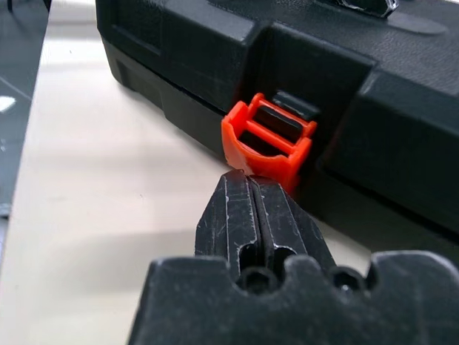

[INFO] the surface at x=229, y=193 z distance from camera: 82 mm
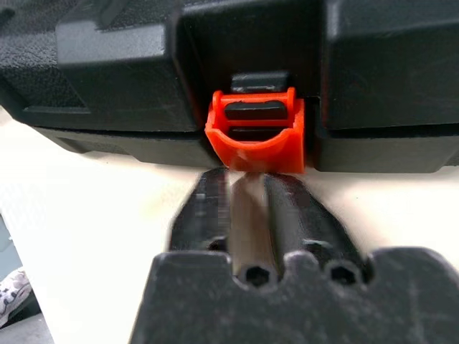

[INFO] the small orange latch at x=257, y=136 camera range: 83 mm
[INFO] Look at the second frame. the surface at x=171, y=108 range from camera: 80 mm
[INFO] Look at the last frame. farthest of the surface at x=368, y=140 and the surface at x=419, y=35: the surface at x=368, y=140
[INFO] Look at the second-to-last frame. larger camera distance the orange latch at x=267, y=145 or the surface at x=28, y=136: the surface at x=28, y=136
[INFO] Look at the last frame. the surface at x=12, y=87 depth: 98 mm
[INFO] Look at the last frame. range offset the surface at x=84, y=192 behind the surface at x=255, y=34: 64 mm
